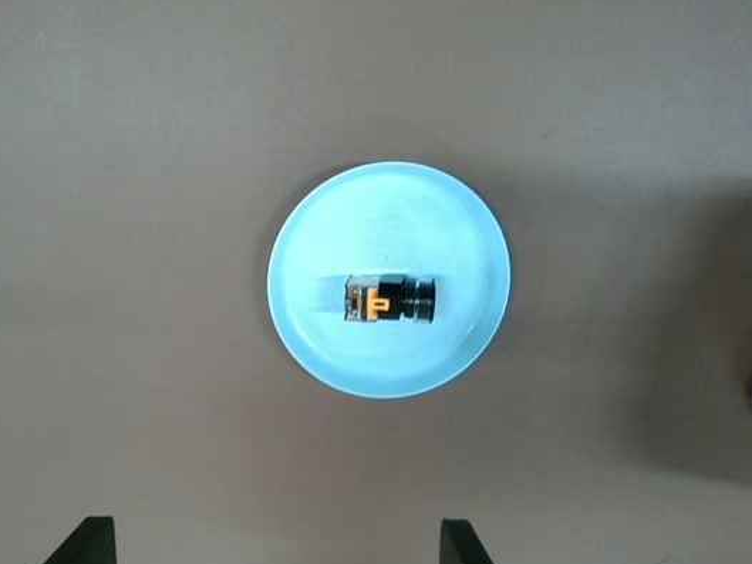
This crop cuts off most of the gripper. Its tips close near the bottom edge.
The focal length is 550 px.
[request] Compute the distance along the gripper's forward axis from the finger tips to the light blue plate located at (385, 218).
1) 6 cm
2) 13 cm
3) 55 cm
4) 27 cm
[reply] 4
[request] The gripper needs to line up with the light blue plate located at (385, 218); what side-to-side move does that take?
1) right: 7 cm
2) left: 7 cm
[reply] 1
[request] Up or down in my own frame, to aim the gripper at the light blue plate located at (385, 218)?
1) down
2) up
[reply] 2
